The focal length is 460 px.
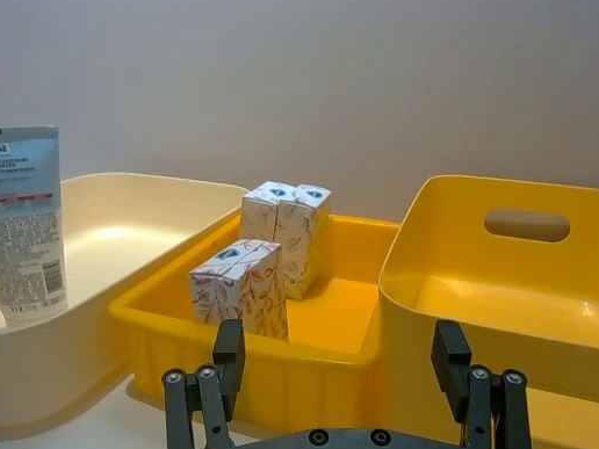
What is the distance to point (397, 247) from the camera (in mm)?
309

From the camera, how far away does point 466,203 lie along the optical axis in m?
0.467

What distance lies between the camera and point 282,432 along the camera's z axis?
29.2cm

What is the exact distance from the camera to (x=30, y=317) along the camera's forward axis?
366mm

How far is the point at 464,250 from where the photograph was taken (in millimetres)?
480

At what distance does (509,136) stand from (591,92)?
7.7cm

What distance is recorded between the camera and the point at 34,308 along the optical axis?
1.198 ft

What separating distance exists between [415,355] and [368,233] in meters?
0.253

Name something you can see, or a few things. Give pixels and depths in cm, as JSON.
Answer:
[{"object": "cream bin", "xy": [125, 236], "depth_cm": 60.1}, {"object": "deep yellow bin", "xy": [589, 302], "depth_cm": 44.0}]

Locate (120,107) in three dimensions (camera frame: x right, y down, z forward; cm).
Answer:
(-23.7, -15.5, 61.4)

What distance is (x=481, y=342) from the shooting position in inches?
7.88

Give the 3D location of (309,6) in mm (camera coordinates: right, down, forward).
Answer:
(10, -226, 480)

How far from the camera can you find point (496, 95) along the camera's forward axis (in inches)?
17.28

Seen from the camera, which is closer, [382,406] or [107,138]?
[382,406]

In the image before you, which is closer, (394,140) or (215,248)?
(215,248)

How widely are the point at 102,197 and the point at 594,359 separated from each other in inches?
22.68

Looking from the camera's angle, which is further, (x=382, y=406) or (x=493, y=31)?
(x=493, y=31)

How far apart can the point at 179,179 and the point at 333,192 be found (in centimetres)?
19.6
